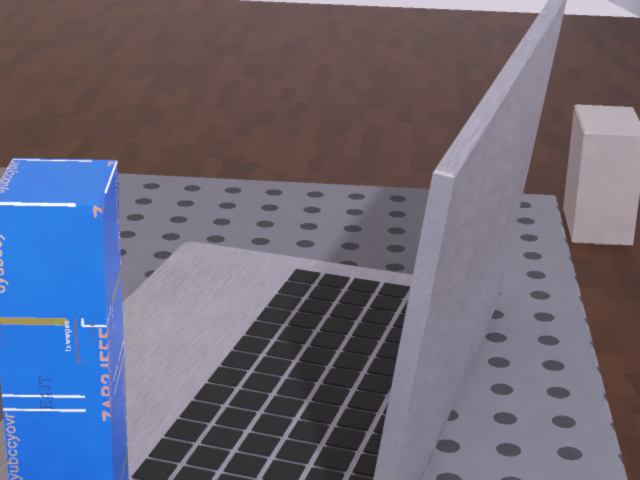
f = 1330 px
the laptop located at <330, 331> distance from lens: 2.5 ft
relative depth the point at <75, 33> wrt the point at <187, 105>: 2.3 ft
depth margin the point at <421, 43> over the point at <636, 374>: 6.9 ft
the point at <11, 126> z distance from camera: 11.9 ft
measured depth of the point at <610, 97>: 13.2 ft
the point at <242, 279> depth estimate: 2.7 ft
